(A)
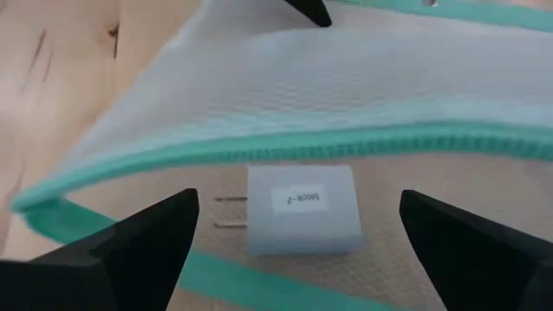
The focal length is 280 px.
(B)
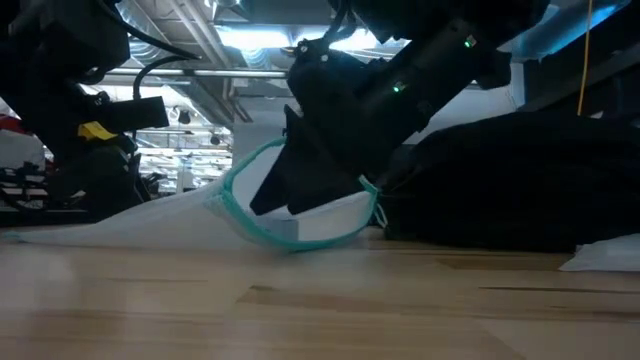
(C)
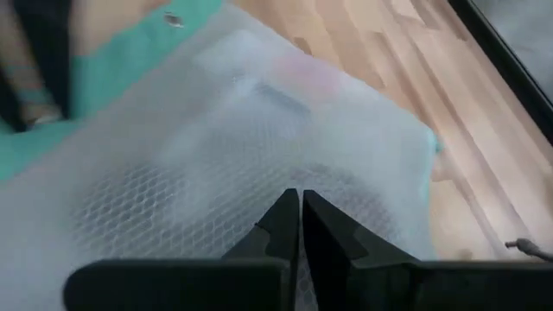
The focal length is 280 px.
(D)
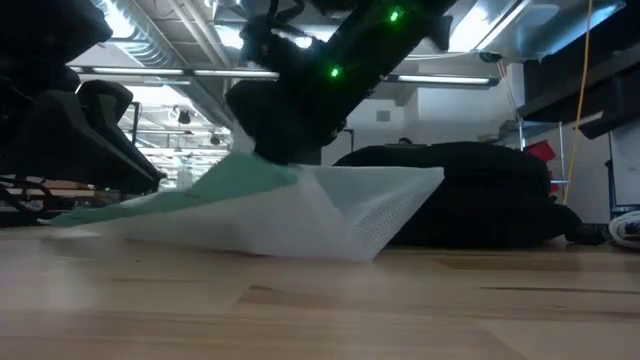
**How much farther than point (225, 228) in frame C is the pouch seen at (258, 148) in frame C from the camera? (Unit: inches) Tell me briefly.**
By about 1.1 inches.

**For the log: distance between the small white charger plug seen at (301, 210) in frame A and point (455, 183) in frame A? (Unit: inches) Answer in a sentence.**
It's about 3.3 inches.

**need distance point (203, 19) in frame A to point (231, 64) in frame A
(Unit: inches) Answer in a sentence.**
I get 2.0 inches.

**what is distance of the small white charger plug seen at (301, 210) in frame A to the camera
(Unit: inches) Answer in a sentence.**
The depth is 5.2 inches.

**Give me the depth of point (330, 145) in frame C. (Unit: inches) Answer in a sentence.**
It's about 6.7 inches away.

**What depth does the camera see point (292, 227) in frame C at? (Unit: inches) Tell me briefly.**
2.9 inches from the camera.

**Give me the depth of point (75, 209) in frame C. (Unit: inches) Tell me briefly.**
Approximately 4.7 inches.

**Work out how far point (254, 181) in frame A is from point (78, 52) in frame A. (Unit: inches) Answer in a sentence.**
I'd say 6.4 inches.

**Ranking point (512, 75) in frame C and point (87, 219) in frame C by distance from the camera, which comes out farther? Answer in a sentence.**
It's point (512, 75) in frame C.

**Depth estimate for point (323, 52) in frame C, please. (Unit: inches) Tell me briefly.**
10.1 inches from the camera.

